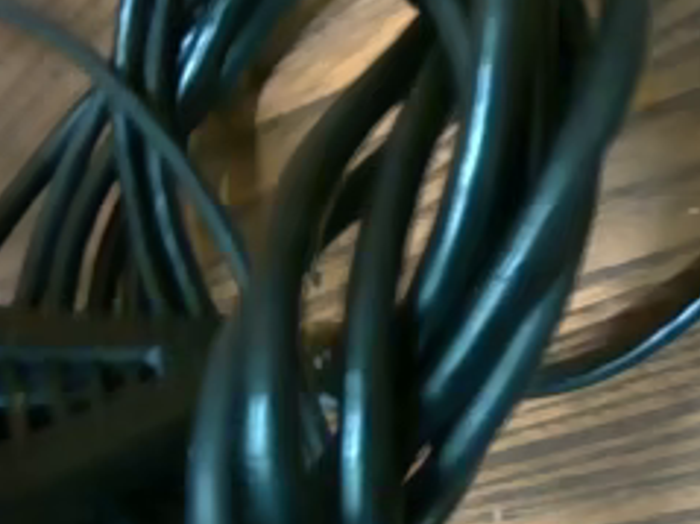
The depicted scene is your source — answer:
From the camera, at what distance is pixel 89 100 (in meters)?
0.189

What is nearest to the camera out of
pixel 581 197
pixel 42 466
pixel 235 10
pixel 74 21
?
pixel 581 197

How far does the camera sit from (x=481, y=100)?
0.091 metres

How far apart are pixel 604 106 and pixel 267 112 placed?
0.093 metres

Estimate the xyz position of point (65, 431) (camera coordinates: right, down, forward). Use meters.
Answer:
(-0.034, 0.021, 0.128)

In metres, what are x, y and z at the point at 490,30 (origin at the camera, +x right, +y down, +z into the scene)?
(0.014, -0.022, 0.091)

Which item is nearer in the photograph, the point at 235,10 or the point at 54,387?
the point at 54,387

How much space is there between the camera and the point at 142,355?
14.2 centimetres

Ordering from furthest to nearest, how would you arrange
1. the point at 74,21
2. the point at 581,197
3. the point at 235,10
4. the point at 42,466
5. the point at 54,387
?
1. the point at 74,21
2. the point at 235,10
3. the point at 54,387
4. the point at 42,466
5. the point at 581,197

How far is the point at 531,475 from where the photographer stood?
0.493 feet

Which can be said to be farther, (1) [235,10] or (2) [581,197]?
(1) [235,10]

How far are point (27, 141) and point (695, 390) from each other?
158 millimetres

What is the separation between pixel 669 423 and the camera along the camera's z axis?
0.133 metres

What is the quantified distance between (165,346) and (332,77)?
0.054m

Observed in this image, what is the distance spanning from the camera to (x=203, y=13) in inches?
6.87

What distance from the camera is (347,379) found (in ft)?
0.306

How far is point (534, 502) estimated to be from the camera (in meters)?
0.151

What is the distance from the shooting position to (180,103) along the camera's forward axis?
178 mm

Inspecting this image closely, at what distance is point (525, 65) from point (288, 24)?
0.283 feet

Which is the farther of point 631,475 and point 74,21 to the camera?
point 74,21

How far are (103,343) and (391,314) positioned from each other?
61 mm

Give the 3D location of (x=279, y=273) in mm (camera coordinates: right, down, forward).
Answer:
(-6, 1, 96)
